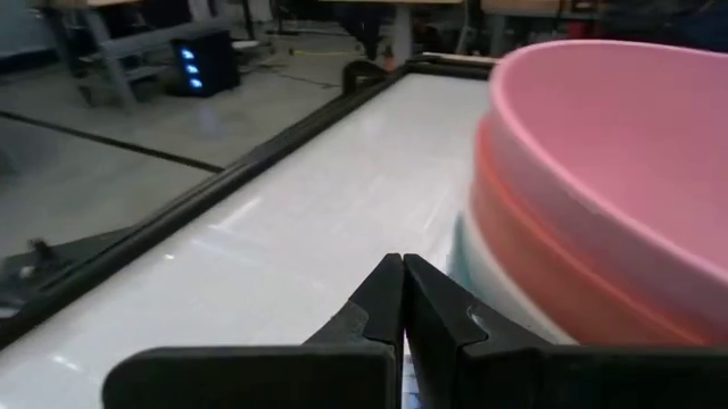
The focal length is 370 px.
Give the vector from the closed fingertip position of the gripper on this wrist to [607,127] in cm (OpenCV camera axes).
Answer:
(10.7, -5.9, 6.9)

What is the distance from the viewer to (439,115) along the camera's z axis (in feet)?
1.901

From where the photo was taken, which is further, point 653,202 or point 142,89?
point 142,89

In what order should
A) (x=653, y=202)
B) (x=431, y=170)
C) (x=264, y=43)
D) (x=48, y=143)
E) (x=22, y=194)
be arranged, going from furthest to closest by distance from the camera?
(x=264, y=43), (x=48, y=143), (x=22, y=194), (x=431, y=170), (x=653, y=202)

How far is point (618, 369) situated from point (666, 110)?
0.621 feet

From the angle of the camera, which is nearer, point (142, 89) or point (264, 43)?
point (142, 89)

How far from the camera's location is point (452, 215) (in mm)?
368

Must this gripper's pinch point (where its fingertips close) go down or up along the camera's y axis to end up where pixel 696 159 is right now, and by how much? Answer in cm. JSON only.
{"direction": "up", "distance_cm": 4.2}

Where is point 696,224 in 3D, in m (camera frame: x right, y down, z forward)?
(0.157, 0.008, 0.174)

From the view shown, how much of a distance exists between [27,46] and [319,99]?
3.000 meters

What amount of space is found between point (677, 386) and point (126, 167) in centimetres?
261.7

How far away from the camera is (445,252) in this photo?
325 mm

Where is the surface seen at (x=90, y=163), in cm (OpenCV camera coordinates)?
(-170.5, -28.0, 224.2)

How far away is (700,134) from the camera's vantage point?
0.169m

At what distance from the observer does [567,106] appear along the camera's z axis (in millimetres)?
170

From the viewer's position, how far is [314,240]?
1.135ft

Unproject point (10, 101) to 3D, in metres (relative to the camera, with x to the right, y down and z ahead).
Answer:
(-3.130, -0.938, 3.205)

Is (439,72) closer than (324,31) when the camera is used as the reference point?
Yes

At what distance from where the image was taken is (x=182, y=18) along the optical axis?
299.1cm

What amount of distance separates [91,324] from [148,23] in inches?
130.19

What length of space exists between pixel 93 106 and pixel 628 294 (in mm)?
3903

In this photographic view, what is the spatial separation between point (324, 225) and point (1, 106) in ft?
13.808

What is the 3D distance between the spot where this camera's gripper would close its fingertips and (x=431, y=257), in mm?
219

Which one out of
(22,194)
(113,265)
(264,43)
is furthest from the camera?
(264,43)

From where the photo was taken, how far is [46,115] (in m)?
2.932

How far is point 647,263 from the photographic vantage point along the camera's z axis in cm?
7.7

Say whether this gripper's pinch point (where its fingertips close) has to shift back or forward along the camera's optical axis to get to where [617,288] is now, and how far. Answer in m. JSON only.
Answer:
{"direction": "back", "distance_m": 0.025}
